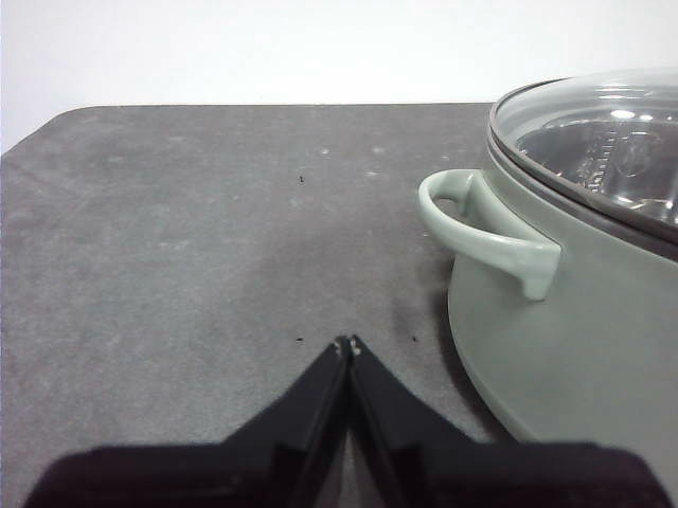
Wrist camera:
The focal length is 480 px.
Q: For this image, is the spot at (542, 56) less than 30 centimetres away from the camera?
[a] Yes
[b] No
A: [b] No
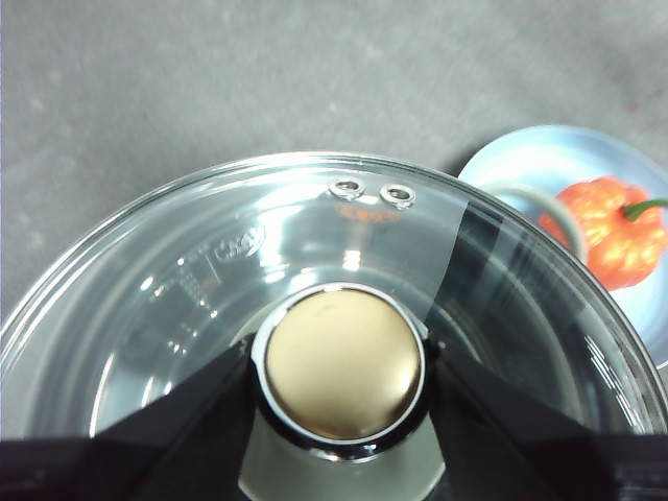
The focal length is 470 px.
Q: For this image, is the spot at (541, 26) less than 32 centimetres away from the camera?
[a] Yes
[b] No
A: [b] No
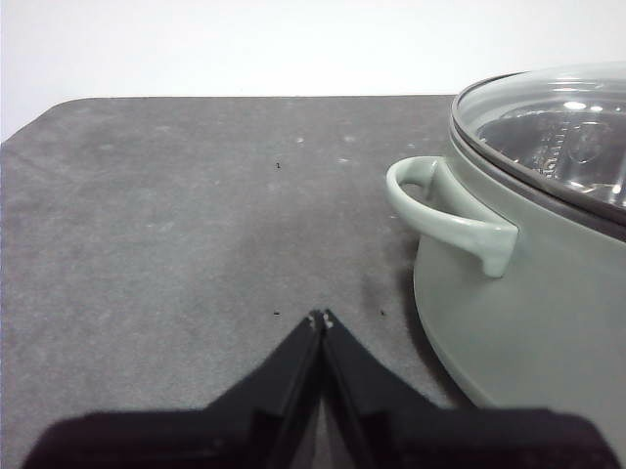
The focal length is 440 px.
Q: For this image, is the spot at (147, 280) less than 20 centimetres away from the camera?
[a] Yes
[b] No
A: [b] No
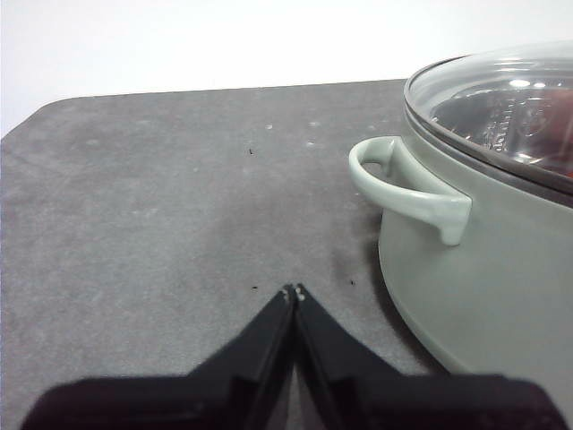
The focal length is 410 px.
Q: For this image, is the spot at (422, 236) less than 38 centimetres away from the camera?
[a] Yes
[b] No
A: [a] Yes
